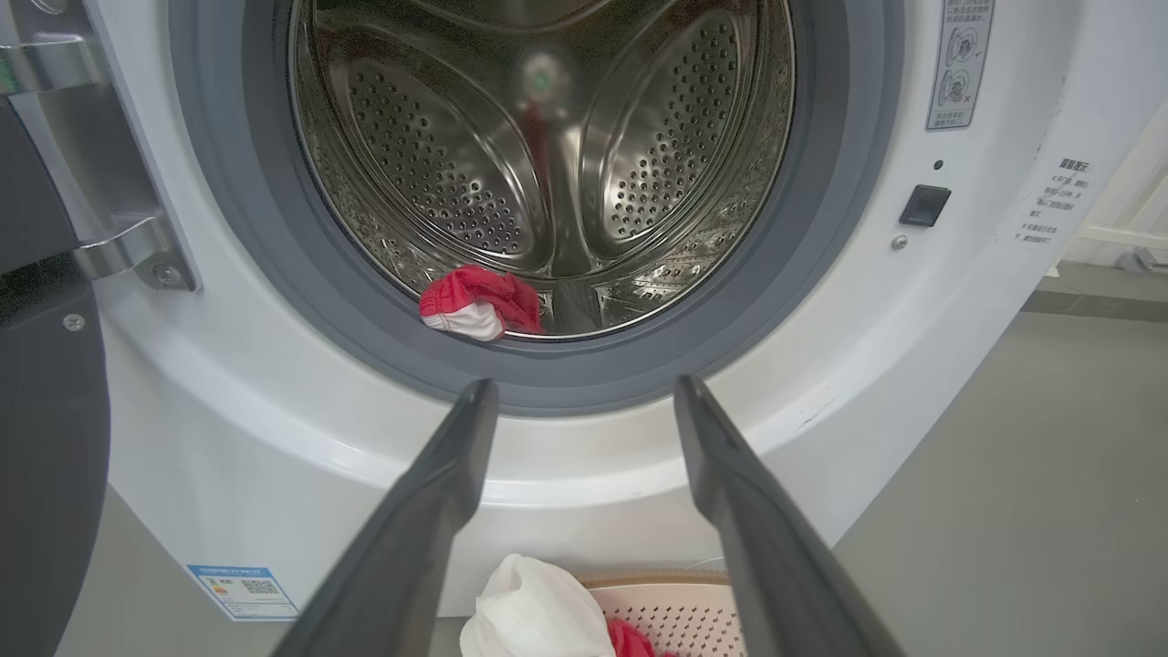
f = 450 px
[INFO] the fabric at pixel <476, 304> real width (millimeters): 53
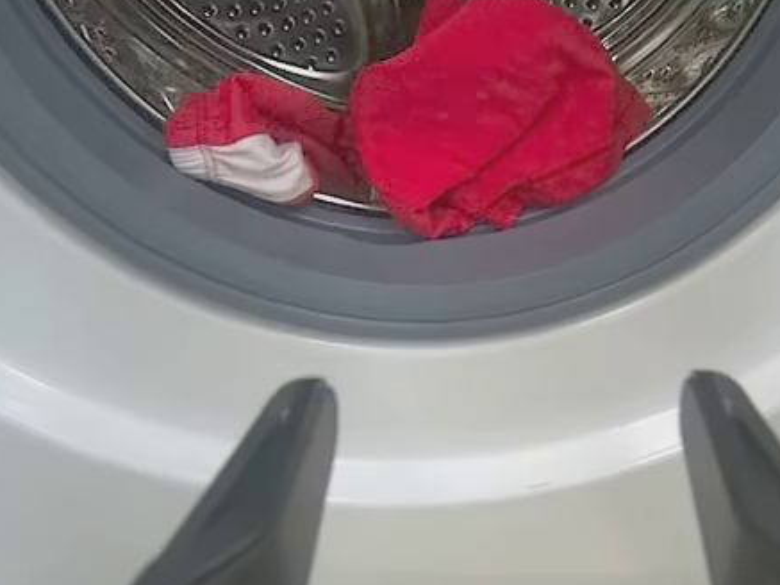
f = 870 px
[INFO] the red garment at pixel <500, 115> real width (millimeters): 96
